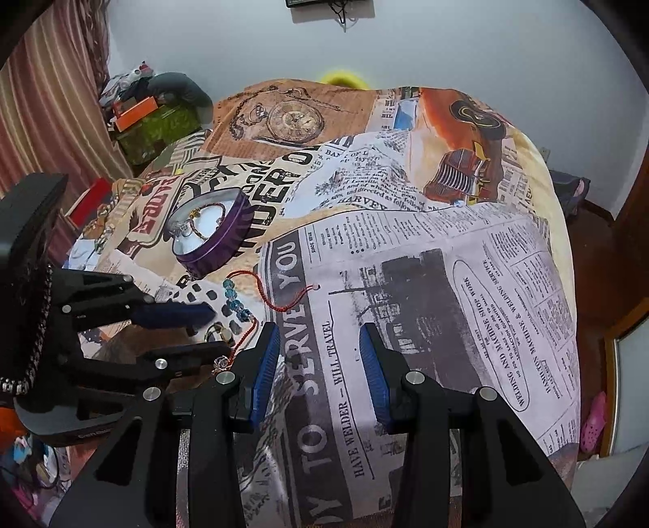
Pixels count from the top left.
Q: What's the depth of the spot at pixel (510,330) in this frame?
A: The camera is 14.6 centimeters from the spot at pixel (510,330).
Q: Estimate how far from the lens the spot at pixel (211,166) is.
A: The spot at pixel (211,166) sits about 48.2 centimeters away.
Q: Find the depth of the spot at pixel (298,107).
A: Maybe 50.5 centimeters.
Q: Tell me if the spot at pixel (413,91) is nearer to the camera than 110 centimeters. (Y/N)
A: Y
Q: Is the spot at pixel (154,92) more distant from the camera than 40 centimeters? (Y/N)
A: Y
